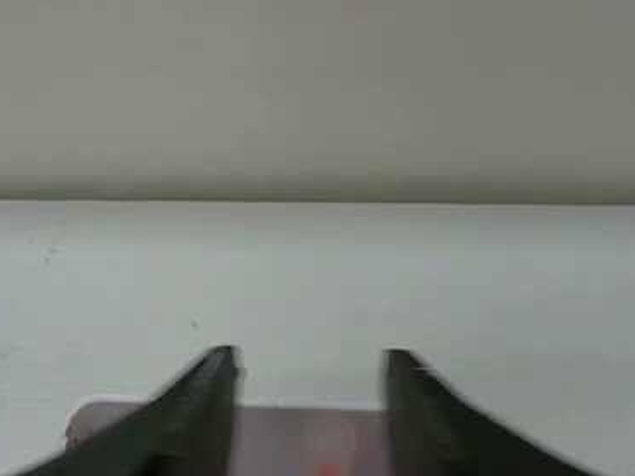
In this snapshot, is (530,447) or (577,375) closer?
(530,447)

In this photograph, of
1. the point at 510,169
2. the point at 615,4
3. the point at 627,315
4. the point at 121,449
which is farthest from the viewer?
the point at 510,169

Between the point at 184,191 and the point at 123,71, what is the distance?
0.296 ft

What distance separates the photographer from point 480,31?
13.22 inches

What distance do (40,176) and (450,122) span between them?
24.6 centimetres

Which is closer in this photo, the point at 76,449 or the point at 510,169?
the point at 76,449

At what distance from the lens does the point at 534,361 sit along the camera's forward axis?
13.20 inches

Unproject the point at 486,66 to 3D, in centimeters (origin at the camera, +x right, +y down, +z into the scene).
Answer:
(8.6, -8.7, 35.0)

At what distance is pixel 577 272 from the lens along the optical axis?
1.224ft

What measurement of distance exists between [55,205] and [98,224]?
0.034 metres

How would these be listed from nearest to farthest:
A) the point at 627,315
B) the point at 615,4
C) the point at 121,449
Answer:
the point at 121,449 < the point at 615,4 < the point at 627,315

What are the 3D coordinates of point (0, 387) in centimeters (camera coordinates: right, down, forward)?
(-15.7, 7.4, 32.8)

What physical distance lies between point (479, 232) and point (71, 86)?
0.240m

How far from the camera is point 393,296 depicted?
36.4 cm

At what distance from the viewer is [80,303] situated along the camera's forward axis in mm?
362

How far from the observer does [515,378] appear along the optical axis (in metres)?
0.329

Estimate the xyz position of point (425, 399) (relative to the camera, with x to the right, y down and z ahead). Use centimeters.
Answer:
(1.7, 2.6, 10.7)

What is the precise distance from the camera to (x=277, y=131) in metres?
0.385

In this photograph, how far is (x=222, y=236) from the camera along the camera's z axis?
0.394m

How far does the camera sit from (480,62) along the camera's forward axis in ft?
1.147

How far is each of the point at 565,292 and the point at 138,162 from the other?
0.254m

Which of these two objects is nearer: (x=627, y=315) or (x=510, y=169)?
(x=627, y=315)
